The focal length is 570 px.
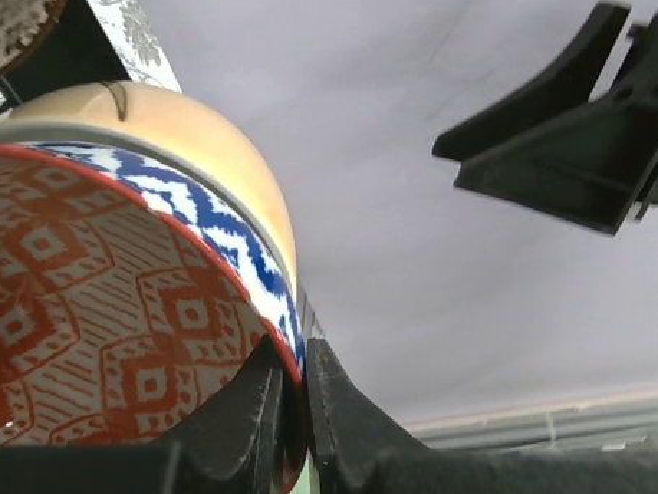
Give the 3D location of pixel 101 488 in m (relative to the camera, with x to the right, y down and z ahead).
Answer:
(-0.013, 0.014, 0.031)

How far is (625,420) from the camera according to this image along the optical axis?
68.9 cm

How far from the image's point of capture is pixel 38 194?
5.53 inches

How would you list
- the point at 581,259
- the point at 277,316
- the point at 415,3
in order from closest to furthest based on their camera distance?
the point at 277,316, the point at 415,3, the point at 581,259

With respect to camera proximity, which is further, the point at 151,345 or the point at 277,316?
the point at 151,345

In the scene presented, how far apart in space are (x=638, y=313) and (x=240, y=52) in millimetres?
496

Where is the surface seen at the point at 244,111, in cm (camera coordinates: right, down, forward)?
(-7.3, -11.7, 49.1)

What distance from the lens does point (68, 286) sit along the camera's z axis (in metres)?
0.163

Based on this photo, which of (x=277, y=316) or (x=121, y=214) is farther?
(x=121, y=214)

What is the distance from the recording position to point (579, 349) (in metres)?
0.662

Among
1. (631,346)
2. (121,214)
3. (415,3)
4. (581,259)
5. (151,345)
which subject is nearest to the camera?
(121,214)

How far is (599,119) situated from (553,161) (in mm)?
26

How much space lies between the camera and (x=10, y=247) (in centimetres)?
15.1

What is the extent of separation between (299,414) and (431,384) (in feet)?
2.037

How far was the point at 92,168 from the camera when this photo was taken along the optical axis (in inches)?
4.51

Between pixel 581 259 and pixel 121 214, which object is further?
pixel 581 259

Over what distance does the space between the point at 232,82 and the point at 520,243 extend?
317 millimetres

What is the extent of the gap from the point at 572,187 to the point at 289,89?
0.872ft

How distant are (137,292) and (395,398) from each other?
0.613 meters

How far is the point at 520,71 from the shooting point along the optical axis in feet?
1.521

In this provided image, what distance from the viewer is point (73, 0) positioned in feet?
0.622

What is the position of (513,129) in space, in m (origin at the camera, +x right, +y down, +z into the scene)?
(0.105, -0.066, 0.330)

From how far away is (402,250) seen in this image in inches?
22.94
